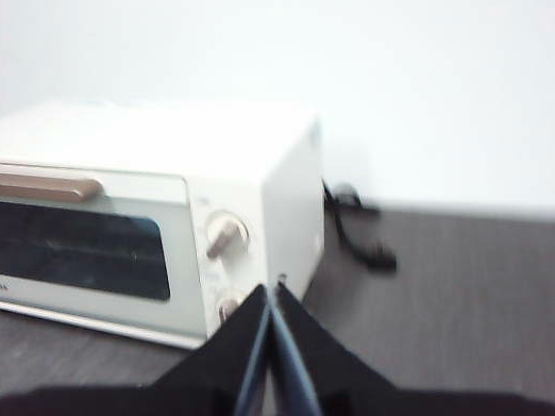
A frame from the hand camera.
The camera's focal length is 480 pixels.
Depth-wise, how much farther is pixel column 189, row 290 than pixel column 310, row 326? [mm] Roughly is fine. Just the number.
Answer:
329
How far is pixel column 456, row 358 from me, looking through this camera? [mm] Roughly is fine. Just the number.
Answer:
466
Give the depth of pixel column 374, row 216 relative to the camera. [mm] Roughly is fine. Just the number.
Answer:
744
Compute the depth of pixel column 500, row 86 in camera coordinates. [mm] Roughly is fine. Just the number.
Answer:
664
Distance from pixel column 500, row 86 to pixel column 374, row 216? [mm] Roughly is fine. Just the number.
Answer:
252
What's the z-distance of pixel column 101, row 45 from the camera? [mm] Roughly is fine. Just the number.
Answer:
787
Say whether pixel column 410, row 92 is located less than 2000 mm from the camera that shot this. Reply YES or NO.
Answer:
YES
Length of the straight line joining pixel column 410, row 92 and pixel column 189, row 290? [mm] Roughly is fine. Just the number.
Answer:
451
